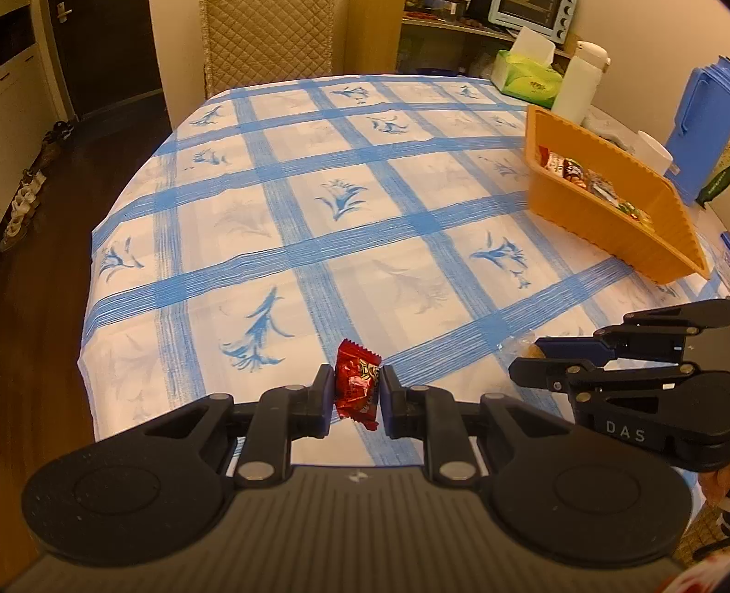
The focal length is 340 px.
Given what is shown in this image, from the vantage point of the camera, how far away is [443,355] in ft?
0.775

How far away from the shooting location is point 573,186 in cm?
27.3

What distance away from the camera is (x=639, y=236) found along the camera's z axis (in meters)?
0.274

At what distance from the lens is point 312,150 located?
14.25 inches

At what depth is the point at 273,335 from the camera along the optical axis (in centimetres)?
23.2

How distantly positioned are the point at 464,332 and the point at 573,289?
0.135 meters

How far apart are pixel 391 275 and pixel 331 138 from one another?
21.5 centimetres

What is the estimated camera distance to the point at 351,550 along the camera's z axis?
0.042 m

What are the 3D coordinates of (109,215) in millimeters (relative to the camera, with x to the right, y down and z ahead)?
(-277, -86, 290)

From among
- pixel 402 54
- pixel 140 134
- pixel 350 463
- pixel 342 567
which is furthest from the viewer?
pixel 140 134

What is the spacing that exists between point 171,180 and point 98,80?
281.7 cm

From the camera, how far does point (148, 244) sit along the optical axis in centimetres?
26.5

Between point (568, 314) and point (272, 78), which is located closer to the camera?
point (568, 314)

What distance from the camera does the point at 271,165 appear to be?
0.339 m

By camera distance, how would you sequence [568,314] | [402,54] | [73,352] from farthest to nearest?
1. [402,54]
2. [73,352]
3. [568,314]

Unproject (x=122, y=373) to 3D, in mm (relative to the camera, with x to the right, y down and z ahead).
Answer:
(-174, 57, 198)

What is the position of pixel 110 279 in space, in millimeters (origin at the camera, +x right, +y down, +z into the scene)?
(-221, -13, 239)

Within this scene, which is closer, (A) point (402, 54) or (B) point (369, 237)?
(B) point (369, 237)

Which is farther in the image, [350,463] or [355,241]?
[355,241]

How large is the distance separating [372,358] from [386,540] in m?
0.112

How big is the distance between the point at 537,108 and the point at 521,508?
50.6 centimetres

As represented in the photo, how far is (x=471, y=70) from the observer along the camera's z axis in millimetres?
1219

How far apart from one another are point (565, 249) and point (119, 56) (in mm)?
3027
